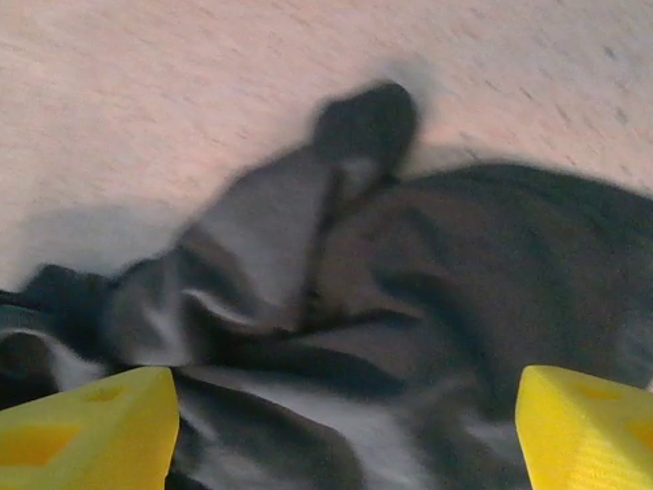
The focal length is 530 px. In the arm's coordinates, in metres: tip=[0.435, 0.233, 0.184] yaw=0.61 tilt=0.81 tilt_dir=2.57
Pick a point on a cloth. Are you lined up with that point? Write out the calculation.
Cloth: at (349, 319)
Where the gripper would land if lowered straight down: (465, 367)
Offset right in the picture ≈ -0.052 m
Offset up in the picture ≈ 0.019 m
Picture right, in the arm's axes = (cos(yaw), sin(yaw)) = (cos(0.61), sin(0.61)) = (0.820, 0.573)
Picture up, in the arm's axes = (-sin(yaw), cos(yaw)) = (-0.573, 0.820)
Move = offset right × picture right + offset up × picture up = -0.052 × (0.820, 0.573) + 0.019 × (-0.573, 0.820) = (-0.054, -0.014) m
New position = tip + move = (0.435, 0.233) + (-0.054, -0.014) = (0.381, 0.219) m
Distance to move = √((-0.054)² + (-0.014)²) = 0.056 m
Lined up (within 0.02 m)? 0.056 ≥ 0.02, so no
